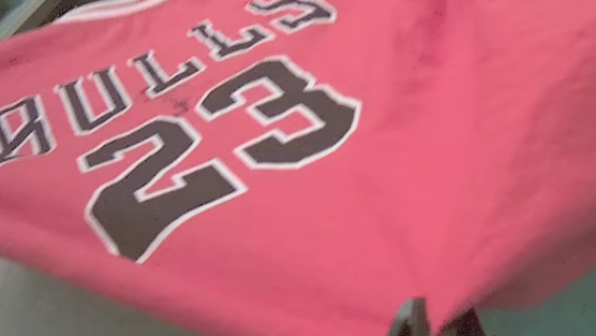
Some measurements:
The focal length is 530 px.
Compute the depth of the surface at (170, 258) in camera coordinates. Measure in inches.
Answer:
~6.5 inches.
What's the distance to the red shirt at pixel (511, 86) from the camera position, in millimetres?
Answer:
~131 millimetres.
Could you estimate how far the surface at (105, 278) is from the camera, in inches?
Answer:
~6.5 inches.
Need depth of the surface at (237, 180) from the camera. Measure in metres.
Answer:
~0.184 metres.
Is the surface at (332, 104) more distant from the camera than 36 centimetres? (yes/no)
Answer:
No.
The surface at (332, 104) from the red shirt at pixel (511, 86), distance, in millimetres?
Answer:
~79 millimetres.
